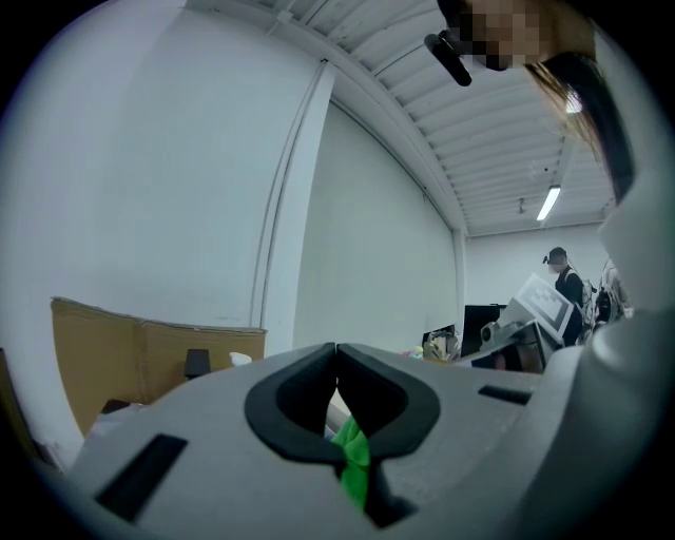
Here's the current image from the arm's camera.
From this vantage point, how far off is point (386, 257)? about 120.5 cm
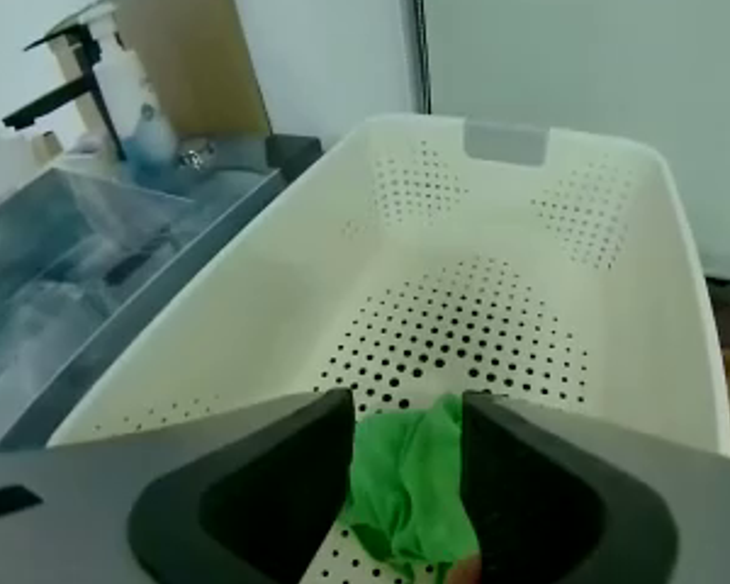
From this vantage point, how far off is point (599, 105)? about 37.9 cm
